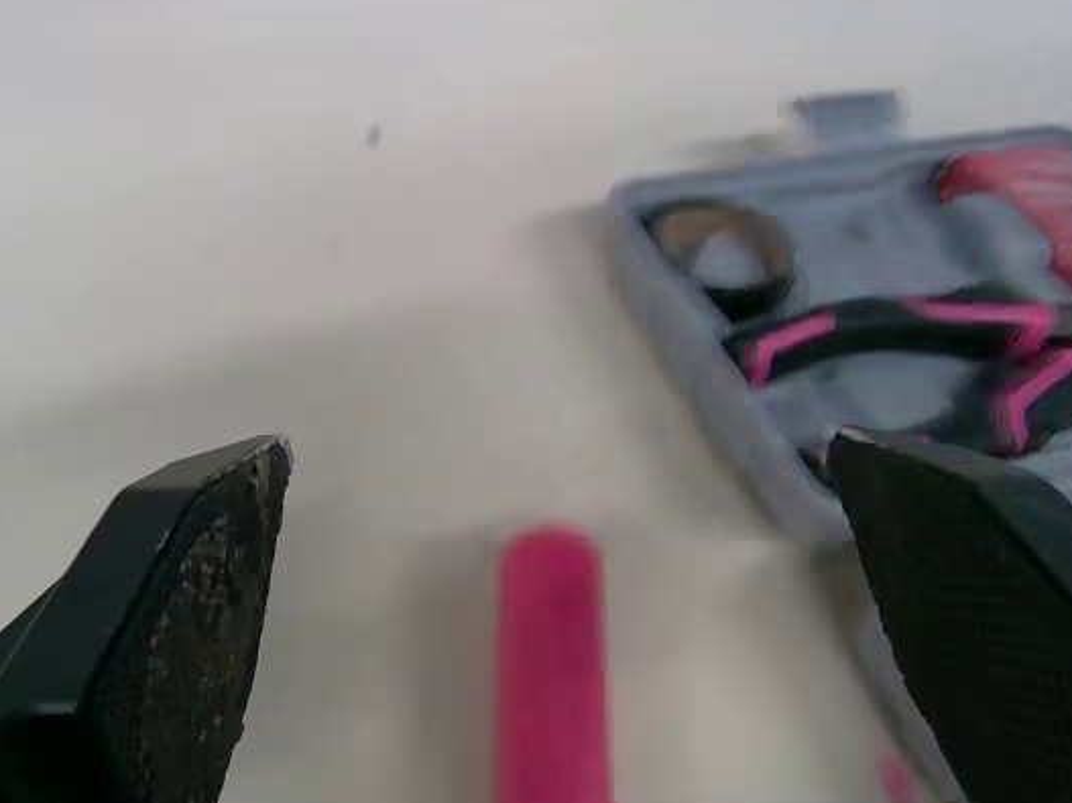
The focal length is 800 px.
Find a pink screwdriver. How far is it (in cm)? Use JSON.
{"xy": [550, 694], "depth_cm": 13.8}
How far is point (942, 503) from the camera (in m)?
0.078
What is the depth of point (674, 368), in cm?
20.9
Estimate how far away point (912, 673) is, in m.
0.084
